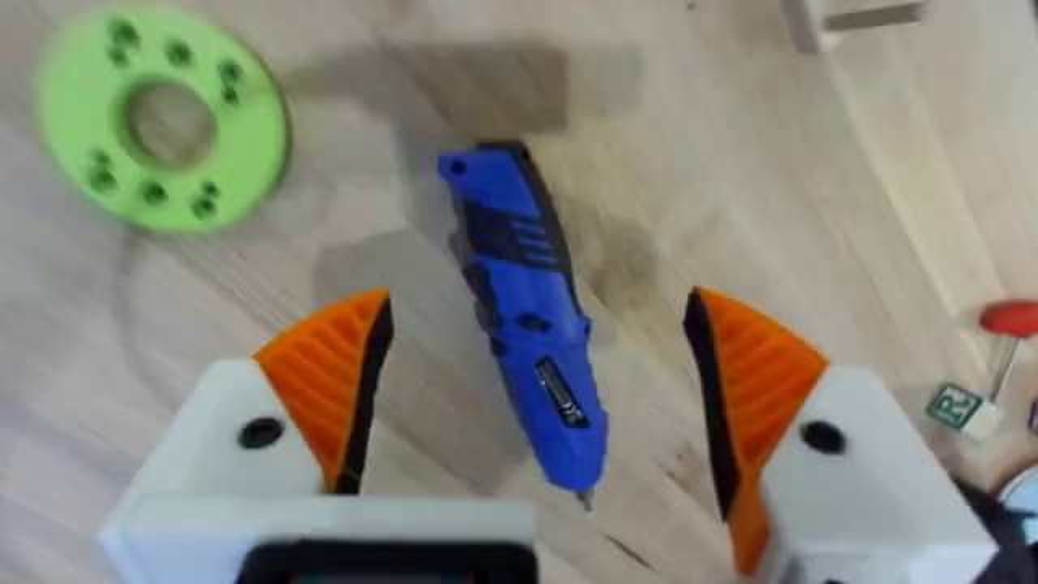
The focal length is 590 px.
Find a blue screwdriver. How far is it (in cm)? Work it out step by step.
Location: (527, 357)
Edge pixels: (489, 338), (581, 310)
Apparent size = √((581 − 489)² + (338 − 310)²) = 96 px
Physical size ≈ 4.9 cm
Distance from the camera = focal length × physical size ÷ apparent size = 590 × 4.9 ÷ 96 = 30.1 cm
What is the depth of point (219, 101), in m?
0.245
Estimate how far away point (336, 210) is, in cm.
29.3
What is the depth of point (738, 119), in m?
0.337
